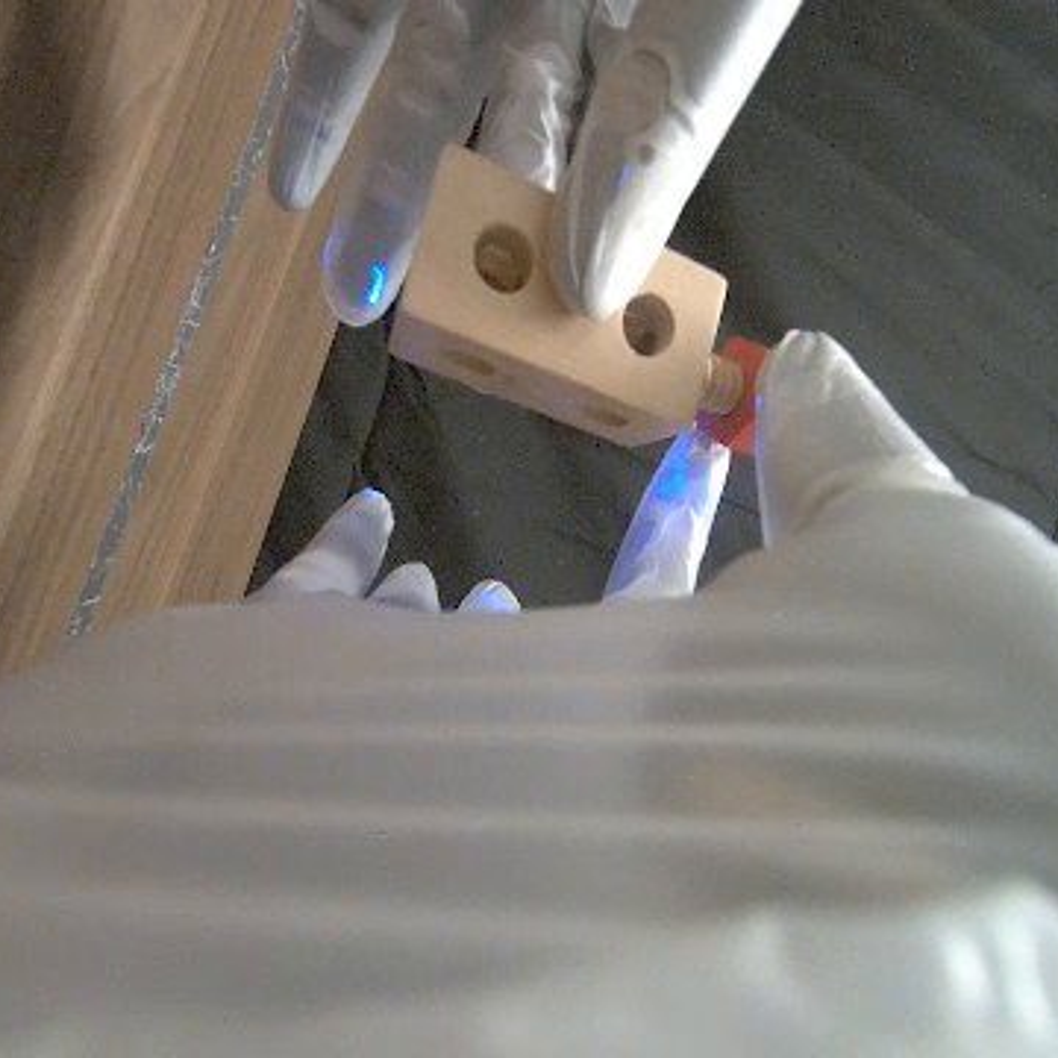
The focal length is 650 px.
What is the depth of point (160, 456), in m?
0.308
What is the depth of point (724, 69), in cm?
11.0
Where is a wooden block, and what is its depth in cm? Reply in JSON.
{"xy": [556, 304], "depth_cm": 12.1}
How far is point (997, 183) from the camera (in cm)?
75.9
